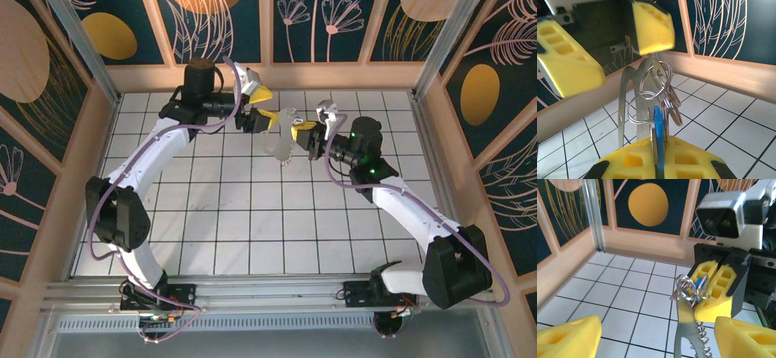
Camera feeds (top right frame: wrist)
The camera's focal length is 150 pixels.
Input: From where this photo was taken, how far away is the key at pixel <657, 134>? Report lengths in millimetres. Digits only.
Output: 67
Input: Using the camera on my hand, how far up or down is the key at pixel <657, 134> from where I point? Report lengths in millimetres. Digits only. Count down as positive.
Output: -25
